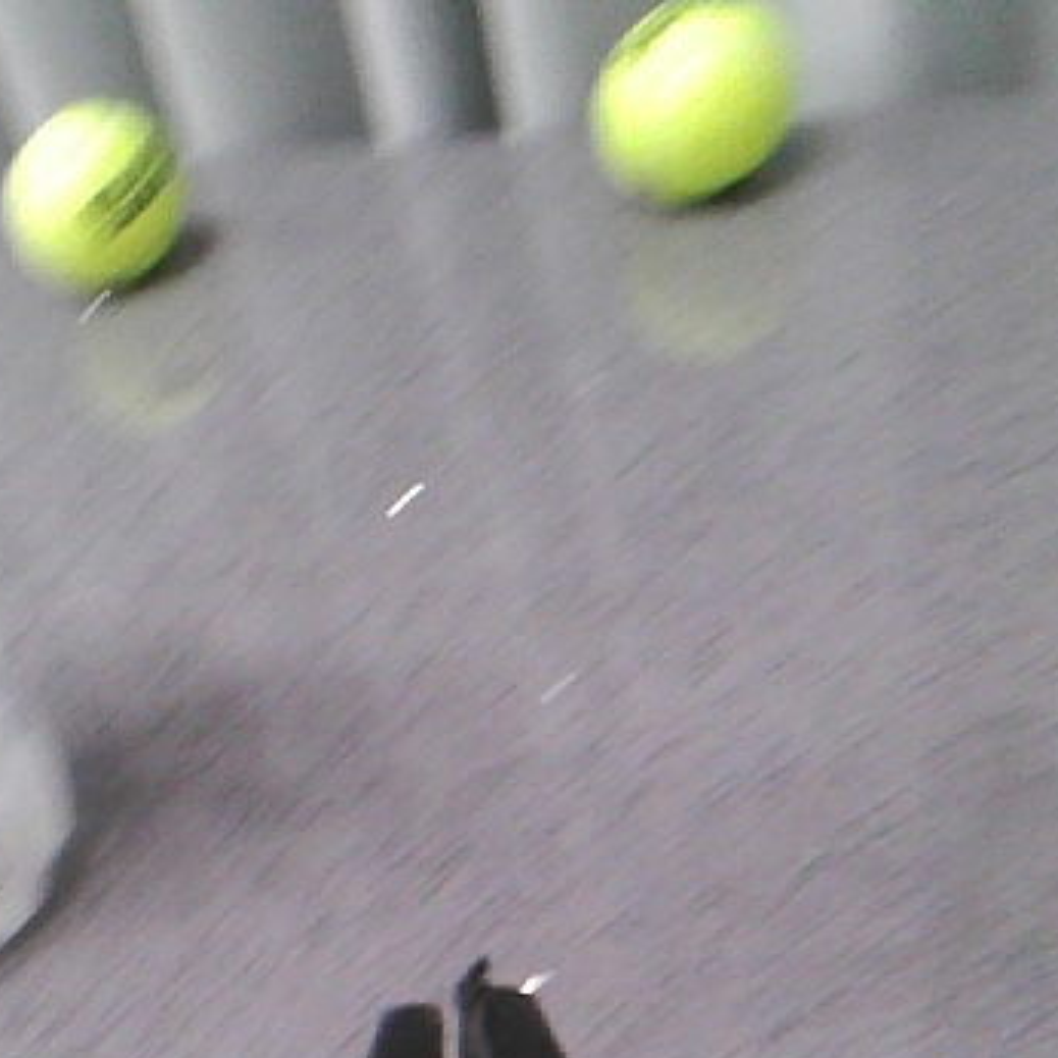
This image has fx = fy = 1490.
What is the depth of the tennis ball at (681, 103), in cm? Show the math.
True size ≈ 7.0 cm
Opposite edges: (591, 103), (793, 103)
Size in the image = 793 − 591 = 202 px
Distance = focal length × true size ÷ size in the image = 1490 × 7.0 ÷ 202 = 51.6 cm
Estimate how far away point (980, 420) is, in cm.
39.7
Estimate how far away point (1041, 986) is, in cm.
26.3
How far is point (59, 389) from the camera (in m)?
0.569
